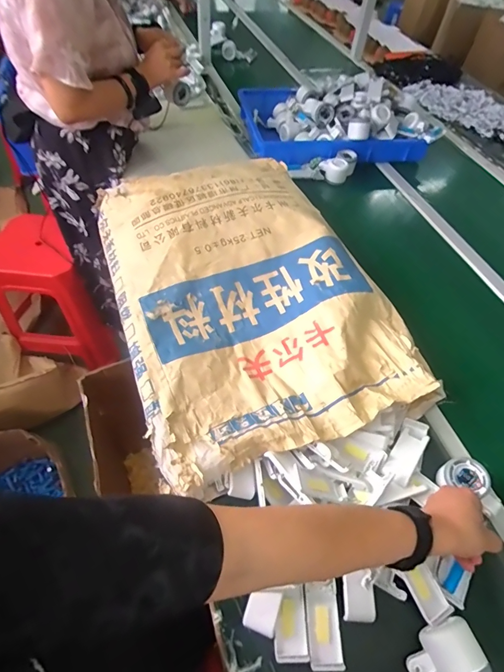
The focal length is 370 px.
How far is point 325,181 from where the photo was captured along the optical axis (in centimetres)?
111.8

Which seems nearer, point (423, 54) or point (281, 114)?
point (281, 114)

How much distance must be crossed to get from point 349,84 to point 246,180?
706 millimetres

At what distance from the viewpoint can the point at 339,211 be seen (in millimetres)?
1198

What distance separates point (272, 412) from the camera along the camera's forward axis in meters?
0.577

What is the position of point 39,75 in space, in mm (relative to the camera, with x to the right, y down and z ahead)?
(-460, -563, 802)

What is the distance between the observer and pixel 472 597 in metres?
0.496

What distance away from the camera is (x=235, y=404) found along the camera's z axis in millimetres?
590

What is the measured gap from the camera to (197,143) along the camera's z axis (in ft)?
4.147

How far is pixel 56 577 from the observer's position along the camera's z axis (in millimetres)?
225

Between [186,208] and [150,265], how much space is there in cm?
15.9

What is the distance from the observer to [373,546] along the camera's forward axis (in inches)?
14.24

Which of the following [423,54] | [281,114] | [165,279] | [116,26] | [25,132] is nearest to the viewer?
[165,279]

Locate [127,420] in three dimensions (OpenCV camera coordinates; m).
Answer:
(-0.369, 0.251, 1.110)

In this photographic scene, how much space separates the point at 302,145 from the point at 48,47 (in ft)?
2.244

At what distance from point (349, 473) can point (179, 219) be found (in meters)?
0.582

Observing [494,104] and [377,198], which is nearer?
[377,198]

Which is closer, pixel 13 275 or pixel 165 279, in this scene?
pixel 165 279

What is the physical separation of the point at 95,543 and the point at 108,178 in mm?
1064

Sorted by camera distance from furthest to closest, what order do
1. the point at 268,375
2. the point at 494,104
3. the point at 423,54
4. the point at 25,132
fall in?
the point at 423,54 > the point at 494,104 > the point at 25,132 > the point at 268,375

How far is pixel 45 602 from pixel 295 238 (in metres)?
0.686

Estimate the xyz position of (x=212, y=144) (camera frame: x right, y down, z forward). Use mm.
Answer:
(-135, -654, 1268)

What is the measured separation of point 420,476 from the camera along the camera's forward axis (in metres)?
0.552
